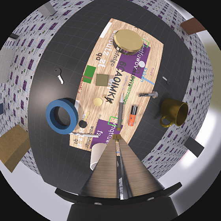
<question>What is the remaining forward travel for the fingers to reach the block located at (101,80) in cm? Use a full sentence.</question>
<answer>To be level with the block located at (101,80), the gripper must still advance 5.4 cm.</answer>
<question>Does the ray from the fingers go within 5 cm of the bolt located at (106,99)?</question>
<answer>No</answer>
<question>From the TCP, which is closer: the battery located at (132,115) or the drill bit located at (85,135)? Use a full sentence.</question>
<answer>Between the drill bit located at (85,135) and the battery located at (132,115), the end-of-arm tool is nearest to the battery.</answer>
